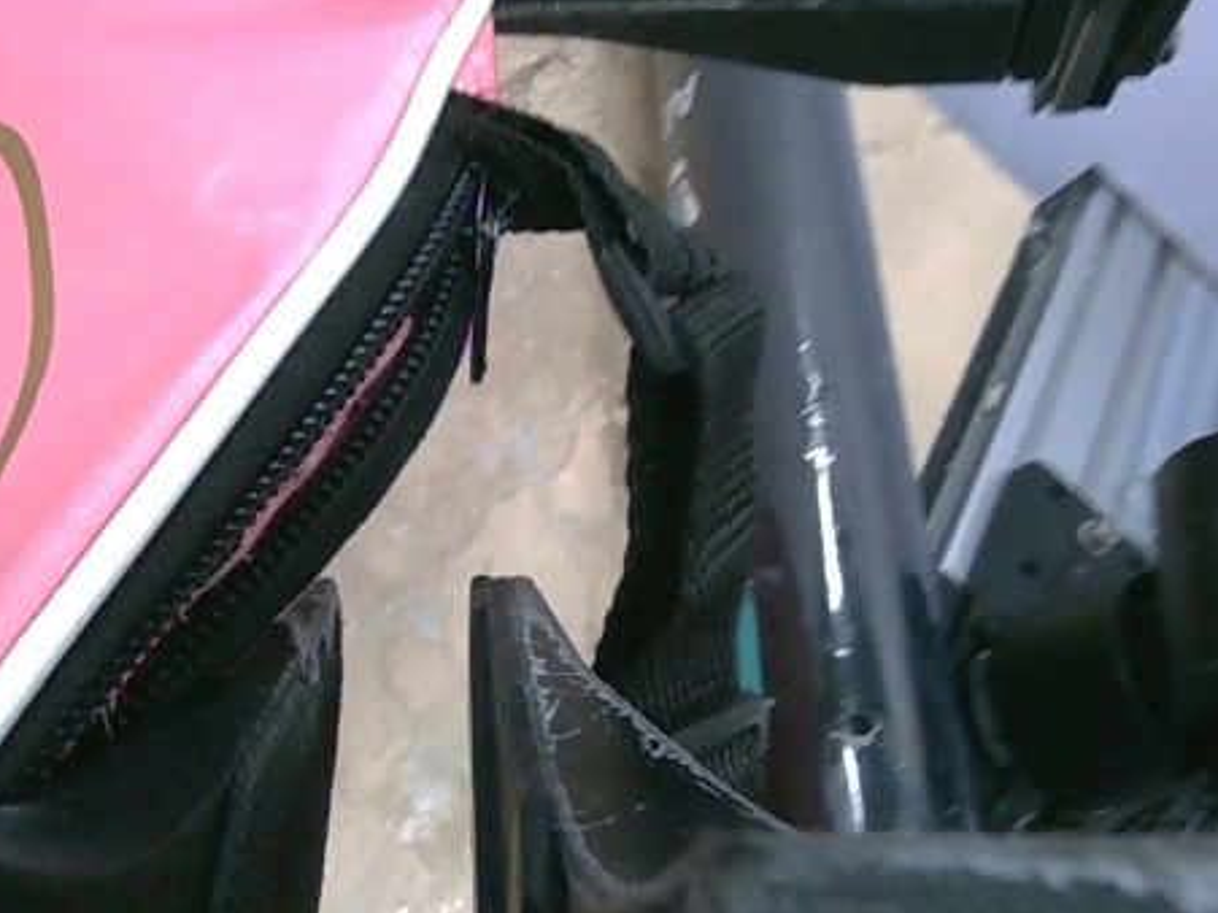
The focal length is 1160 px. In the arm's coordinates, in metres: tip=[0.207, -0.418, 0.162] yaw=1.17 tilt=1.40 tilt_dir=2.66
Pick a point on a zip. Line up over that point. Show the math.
Zip: pixel (452, 263)
Where the gripper would land: (188, 834)
Error right in the picture ≈ -0.014 m (as if seen from straight overhead; perspective puts the point's pixel right of the landing spot)
Error up in the picture ≈ 0.020 m
Picture right, in the arm's axes = (cos(yaw), sin(yaw)) = (cos(1.17), sin(1.17)) = (0.390, 0.921)
Picture up, in the arm's axes = (-sin(yaw), cos(yaw)) = (-0.921, 0.390)
Move = error right × picture right + error up × picture up = -0.014 × (0.390, 0.921) + 0.020 × (-0.921, 0.390) = (-0.024, -0.005) m
Goal = tip + move = (0.207, -0.418) + (-0.024, -0.005) = (0.183, -0.423) m
Distance to move = √((-0.024)² + (-0.005)²) = 0.025 m
Lined up to begin with (within 0.02 m)? 0.025 ≥ 0.02, so no
